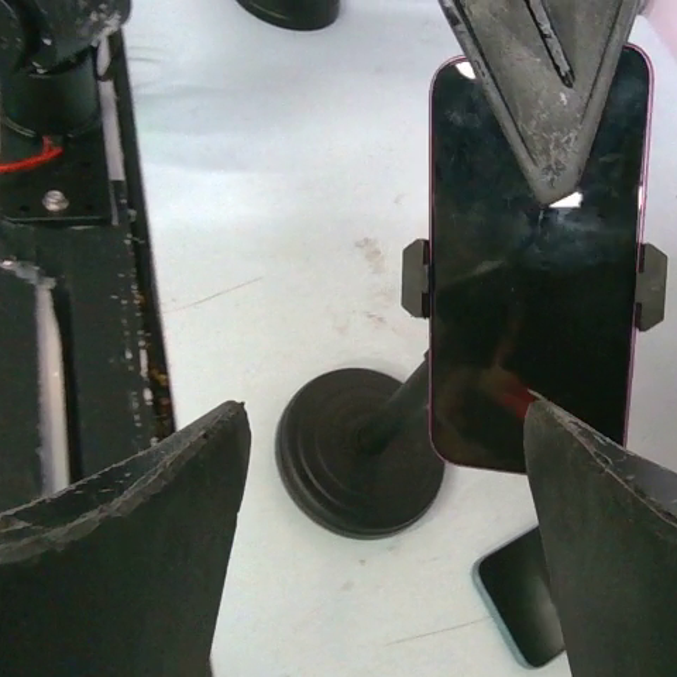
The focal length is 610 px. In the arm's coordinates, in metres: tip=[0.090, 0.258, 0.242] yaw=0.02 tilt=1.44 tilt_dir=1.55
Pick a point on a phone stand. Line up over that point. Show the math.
Phone stand: at (357, 459)
Going straight down, the gripper lands at: (260, 580)
Error right in the image: about 0.053 m
Error up in the image: about 0.075 m
Image right, in the arm's axes = (cos(yaw), sin(yaw)) = (cos(0.02), sin(0.02)) = (1.000, 0.020)
Image up, in the arm's axes = (-sin(yaw), cos(yaw)) = (-0.020, 1.000)
Move = error right * image right + error up * image up = 0.053 * (1.000, 0.020) + 0.075 * (-0.020, 1.000) = (0.051, 0.076) m
Target = tip + move = (0.090, 0.258) + (0.051, 0.076) = (0.141, 0.334) m
Distance to move = sqrt(0.051^2 + 0.076^2) = 0.092 m
Lined up to begin with (within 0.02 m)? 0.092 >= 0.02, so no
